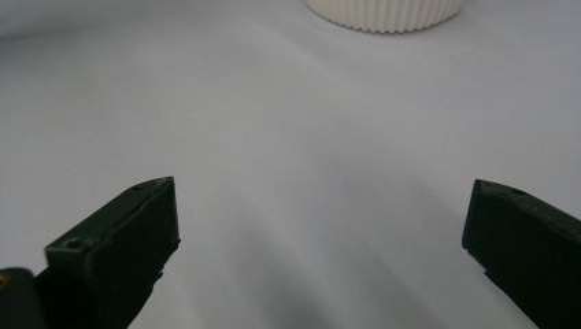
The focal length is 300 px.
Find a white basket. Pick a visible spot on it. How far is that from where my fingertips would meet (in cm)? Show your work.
Where the fingertips would meet: at (313, 181), depth ≈ 11.2 cm
White basket: at (384, 15), depth ≈ 21.9 cm
Forward = object depth - fingertip depth = 21.9 - 11.2 = 10.7 cm
Right of the fingertips ≈ 6.1 cm
Down from the fingertips ≈ -11.6 cm
Distance = √(forward² + right² + down²) = √(10.7² + 6.1² + (-11.6)²) = 16.9 cm
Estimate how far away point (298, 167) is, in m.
0.16
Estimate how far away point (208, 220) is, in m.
0.15
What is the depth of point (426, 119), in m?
0.17
